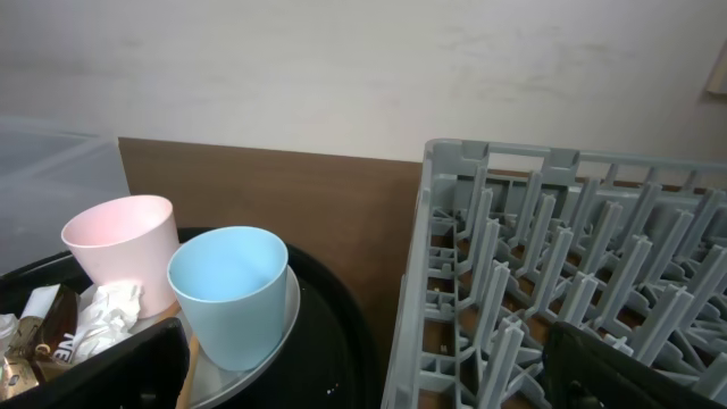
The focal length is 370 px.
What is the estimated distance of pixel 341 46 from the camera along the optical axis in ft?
1.838

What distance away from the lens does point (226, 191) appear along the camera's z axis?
0.531 m

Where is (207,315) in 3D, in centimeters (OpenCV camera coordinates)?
(-9.1, 6.6, 21.8)

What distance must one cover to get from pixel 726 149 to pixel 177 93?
869 mm

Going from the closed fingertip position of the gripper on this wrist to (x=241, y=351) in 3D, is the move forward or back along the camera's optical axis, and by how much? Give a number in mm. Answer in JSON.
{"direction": "forward", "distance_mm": 146}

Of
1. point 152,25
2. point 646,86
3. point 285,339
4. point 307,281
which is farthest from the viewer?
point 152,25

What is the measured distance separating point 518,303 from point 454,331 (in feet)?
0.267

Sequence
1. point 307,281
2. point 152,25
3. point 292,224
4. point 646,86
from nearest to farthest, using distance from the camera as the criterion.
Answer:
point 307,281, point 292,224, point 646,86, point 152,25

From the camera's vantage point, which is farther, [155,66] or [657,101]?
[155,66]

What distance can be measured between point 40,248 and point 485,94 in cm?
58.2

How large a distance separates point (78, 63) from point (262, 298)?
27.26 inches

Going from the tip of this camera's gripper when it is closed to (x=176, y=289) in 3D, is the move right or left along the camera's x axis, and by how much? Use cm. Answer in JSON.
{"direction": "left", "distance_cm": 10.8}

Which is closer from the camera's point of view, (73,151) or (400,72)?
(73,151)

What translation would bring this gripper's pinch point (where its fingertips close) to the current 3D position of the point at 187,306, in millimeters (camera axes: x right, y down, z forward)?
(-103, 27, 125)

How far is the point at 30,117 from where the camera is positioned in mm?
731

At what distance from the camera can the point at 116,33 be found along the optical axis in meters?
0.614

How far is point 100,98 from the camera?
0.680 m

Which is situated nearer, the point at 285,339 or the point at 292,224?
the point at 285,339

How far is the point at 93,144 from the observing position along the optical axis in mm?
385

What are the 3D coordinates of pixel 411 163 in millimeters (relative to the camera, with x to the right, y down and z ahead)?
(87, -68, 621)

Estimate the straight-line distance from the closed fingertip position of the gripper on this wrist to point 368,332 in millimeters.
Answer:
197

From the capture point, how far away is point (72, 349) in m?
0.241

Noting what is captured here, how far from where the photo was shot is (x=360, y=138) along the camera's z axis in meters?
0.624

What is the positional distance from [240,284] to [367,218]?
21.7cm

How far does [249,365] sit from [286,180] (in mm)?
344

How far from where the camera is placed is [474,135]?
1.927ft

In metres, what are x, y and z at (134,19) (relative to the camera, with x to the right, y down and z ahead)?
(-0.370, -0.301, 0.598)
